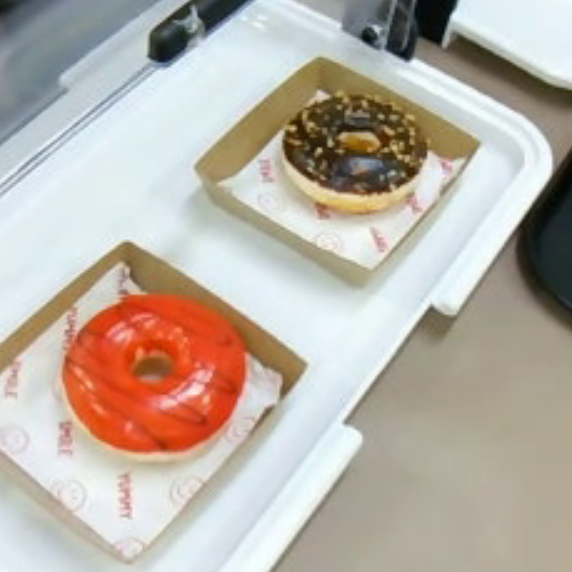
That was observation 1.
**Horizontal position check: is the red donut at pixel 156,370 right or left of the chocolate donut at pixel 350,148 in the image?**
Left.

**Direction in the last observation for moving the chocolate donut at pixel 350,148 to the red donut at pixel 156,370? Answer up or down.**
Down.

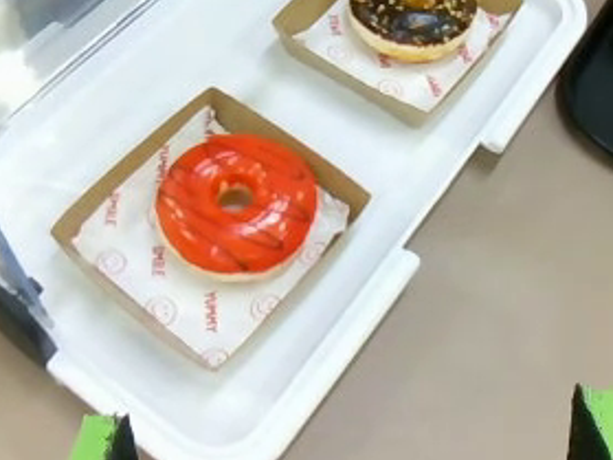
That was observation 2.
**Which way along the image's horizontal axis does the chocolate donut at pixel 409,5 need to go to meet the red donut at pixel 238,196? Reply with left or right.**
Left.

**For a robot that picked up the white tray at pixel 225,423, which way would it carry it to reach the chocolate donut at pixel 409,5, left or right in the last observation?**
Right.

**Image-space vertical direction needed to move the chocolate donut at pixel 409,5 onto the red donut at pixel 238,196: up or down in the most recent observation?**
Down.

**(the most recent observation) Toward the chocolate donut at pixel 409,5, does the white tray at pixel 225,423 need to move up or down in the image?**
Up.

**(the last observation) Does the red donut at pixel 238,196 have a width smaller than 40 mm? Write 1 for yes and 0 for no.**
0

